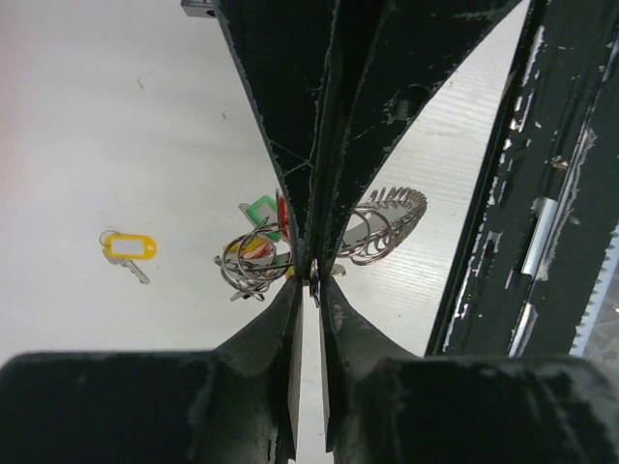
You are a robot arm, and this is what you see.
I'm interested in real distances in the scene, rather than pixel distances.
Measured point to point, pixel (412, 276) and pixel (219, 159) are 8 inches apart.
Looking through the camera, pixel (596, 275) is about 13 inches away.
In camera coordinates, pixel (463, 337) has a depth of 14 inches.
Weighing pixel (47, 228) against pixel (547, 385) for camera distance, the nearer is pixel (547, 385).
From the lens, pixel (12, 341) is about 15 inches away.
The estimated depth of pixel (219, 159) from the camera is 13 inches.
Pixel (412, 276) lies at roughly 14 inches from the camera.
